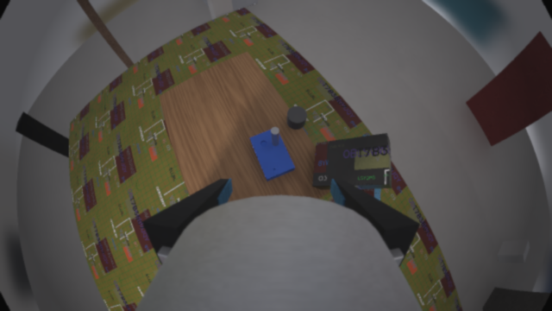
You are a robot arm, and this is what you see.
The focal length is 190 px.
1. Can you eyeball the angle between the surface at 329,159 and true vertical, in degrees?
51
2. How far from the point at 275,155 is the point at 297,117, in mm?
78
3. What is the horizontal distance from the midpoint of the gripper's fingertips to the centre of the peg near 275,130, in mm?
96
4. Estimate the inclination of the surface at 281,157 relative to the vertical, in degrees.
90
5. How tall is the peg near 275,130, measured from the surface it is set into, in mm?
47
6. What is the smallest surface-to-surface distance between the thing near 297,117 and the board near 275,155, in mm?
25
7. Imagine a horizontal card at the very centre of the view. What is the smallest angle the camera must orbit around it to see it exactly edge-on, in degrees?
72
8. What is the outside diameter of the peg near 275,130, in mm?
12
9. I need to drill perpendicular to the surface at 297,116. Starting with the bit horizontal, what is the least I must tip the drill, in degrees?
90
